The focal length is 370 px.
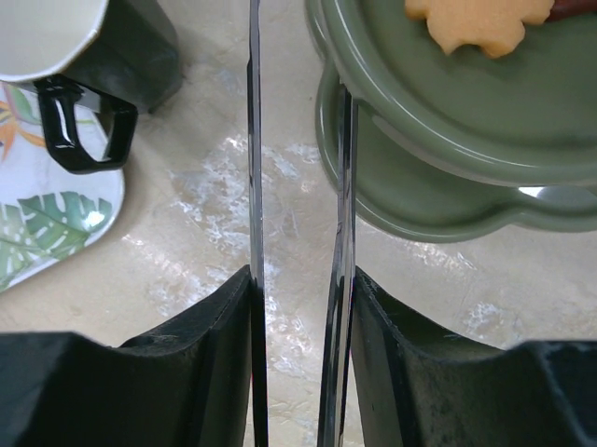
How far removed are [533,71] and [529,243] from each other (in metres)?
0.17

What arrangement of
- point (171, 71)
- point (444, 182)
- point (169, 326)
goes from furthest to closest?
point (444, 182)
point (171, 71)
point (169, 326)

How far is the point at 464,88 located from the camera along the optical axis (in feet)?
0.38

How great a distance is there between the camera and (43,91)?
158mm

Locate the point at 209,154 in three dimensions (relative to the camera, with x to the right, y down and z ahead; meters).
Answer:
(-0.068, -0.053, 0.258)

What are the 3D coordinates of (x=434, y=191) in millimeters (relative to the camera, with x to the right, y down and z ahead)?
(87, -26, 248)

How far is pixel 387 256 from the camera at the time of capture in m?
0.26

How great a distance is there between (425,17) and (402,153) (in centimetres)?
13.9

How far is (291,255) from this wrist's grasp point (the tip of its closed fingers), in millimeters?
112

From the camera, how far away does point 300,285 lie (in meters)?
0.26

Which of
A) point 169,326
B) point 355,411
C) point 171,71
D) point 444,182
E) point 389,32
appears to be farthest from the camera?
point 355,411

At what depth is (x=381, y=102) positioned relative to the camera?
11.6 cm

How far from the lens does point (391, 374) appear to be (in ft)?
0.23

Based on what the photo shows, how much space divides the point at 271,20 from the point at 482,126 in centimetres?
19.1

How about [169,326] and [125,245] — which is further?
[125,245]

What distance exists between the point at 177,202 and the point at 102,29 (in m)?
0.13

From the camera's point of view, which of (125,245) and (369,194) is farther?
(125,245)

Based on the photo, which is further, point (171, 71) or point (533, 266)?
point (533, 266)

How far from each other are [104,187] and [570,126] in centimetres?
26.8

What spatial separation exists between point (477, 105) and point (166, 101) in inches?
8.39

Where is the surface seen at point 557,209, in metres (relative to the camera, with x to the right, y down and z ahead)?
(0.165, -0.013, 0.238)

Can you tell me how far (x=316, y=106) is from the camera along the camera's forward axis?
25.0 cm

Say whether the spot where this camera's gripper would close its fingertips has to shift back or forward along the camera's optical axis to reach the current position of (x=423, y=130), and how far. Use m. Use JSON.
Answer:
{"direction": "back", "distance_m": 0.034}

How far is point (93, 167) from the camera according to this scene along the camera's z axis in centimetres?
17.3

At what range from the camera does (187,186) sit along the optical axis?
0.26 m

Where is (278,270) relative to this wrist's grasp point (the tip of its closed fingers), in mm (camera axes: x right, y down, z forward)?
(-18, 12, 113)

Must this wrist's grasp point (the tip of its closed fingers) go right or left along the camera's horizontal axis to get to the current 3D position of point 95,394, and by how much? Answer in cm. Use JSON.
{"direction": "left", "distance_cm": 2.1}
